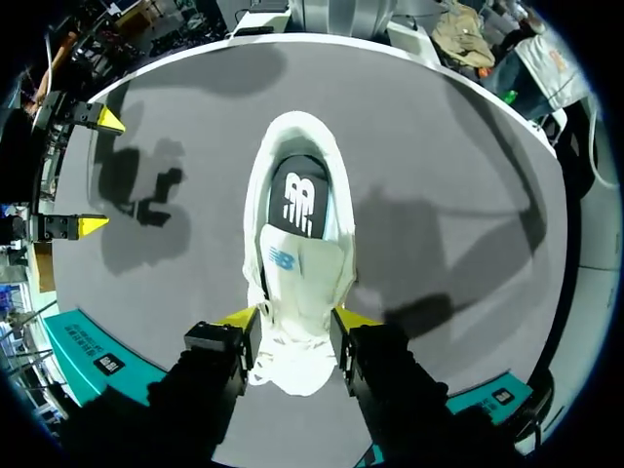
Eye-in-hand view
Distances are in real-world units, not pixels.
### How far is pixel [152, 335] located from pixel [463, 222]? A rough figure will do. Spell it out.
Fifty-two centimetres

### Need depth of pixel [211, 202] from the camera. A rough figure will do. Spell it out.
Twenty-five centimetres

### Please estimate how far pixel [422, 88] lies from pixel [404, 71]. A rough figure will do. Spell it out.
Four centimetres

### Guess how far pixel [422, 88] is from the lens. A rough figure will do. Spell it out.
Twenty-four centimetres

